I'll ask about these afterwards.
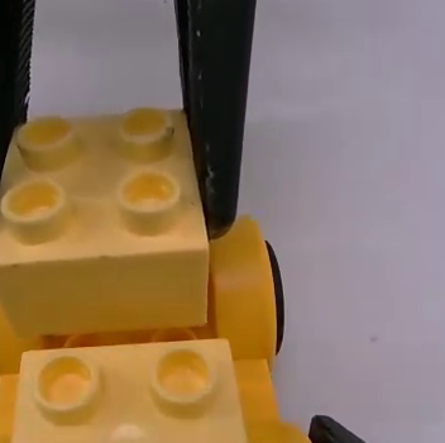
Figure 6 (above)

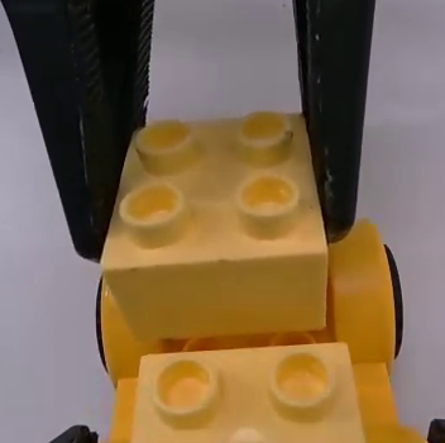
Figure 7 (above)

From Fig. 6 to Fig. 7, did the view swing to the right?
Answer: no
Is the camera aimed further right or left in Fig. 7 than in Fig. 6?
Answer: left
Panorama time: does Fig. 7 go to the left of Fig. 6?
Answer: yes
